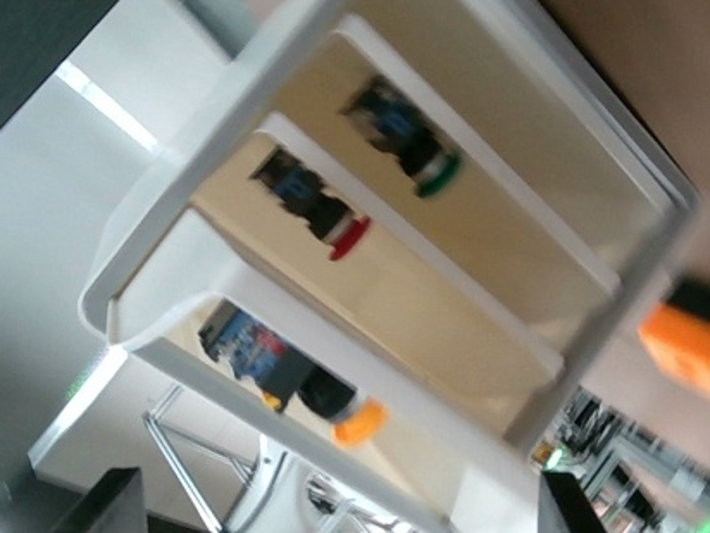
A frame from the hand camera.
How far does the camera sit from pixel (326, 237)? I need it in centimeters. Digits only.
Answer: 42
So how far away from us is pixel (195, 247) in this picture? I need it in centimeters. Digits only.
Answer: 30
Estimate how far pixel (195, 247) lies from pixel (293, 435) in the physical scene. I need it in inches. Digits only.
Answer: 5
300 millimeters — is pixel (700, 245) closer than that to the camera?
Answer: No
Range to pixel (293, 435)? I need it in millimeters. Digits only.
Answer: 380
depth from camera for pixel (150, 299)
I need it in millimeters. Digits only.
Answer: 308
